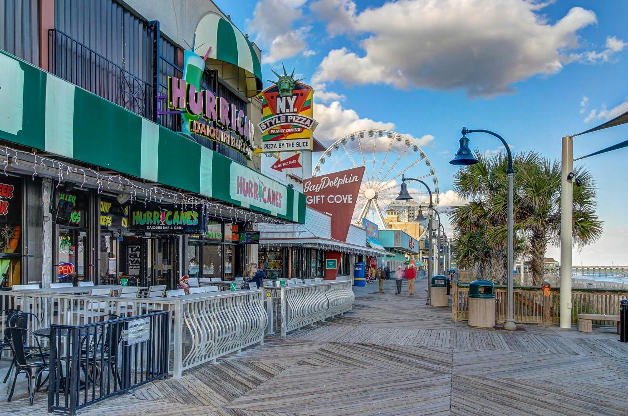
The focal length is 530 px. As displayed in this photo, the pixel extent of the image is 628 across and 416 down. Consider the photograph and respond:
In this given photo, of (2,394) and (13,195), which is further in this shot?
(13,195)

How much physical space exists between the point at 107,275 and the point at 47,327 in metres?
5.58

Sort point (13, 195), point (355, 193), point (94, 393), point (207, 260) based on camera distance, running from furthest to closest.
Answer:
point (355, 193) > point (207, 260) > point (13, 195) > point (94, 393)

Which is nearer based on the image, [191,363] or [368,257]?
[191,363]

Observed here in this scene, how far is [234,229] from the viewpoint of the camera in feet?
65.5

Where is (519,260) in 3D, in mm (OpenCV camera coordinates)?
(9508, 2408, 24453)

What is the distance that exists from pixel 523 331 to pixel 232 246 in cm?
1120

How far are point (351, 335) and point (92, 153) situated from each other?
6461 mm

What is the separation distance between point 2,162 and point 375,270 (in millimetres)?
38029

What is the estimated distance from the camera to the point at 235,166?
13203 mm

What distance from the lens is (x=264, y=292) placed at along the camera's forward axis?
10.1 m

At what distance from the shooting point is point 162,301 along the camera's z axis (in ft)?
23.0

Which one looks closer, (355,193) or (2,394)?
(2,394)

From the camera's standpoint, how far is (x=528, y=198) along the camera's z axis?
17406 mm

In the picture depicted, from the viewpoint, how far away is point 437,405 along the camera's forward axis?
20.6 feet

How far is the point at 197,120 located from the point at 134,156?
4.86 m

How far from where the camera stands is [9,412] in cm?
557

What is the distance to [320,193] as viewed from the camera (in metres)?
23.3

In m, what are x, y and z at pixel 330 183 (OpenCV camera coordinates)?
(0.72, -1.09, 22.98)

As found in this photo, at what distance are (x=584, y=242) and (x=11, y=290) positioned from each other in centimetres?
1575

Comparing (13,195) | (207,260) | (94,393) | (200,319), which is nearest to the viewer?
(94,393)

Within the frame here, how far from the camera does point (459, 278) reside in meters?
31.0

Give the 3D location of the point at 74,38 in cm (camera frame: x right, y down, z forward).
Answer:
(-508, -358, 1117)
